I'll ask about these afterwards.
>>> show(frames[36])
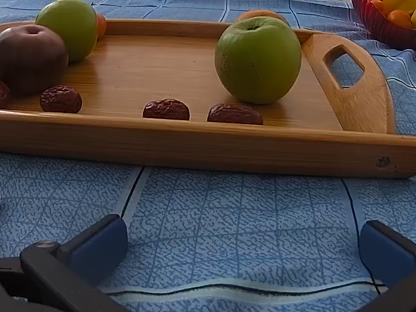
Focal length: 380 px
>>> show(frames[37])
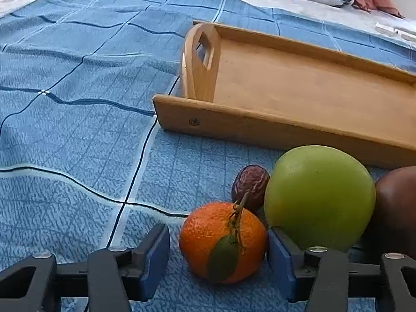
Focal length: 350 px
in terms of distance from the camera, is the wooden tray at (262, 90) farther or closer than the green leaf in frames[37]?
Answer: farther
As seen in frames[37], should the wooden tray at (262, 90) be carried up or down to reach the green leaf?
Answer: down
